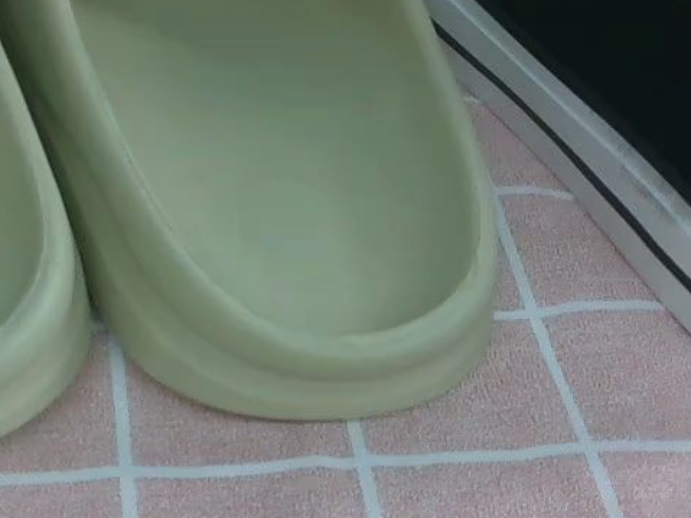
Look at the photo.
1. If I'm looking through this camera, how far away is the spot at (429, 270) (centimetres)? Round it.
27 centimetres
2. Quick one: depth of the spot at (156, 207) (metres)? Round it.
0.25 metres
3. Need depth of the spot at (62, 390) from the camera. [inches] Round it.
10 inches
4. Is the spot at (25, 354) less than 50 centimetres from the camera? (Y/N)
Y
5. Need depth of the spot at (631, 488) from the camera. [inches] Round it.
10 inches
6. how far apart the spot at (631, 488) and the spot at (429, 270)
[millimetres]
59 millimetres
